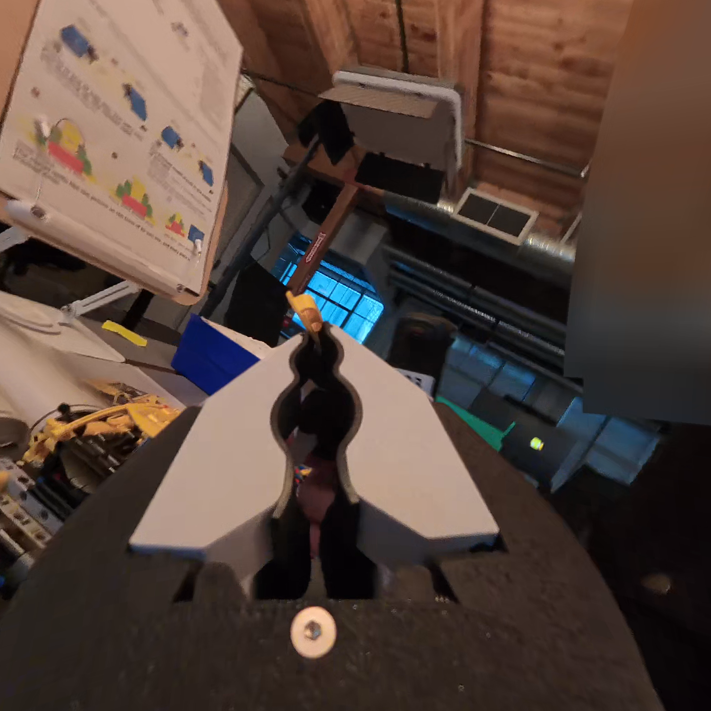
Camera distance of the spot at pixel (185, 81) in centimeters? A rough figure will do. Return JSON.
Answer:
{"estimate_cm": 51}
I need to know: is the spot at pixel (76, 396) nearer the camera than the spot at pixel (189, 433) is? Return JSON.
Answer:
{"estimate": false}
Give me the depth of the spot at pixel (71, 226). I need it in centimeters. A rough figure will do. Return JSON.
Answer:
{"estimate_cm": 36}
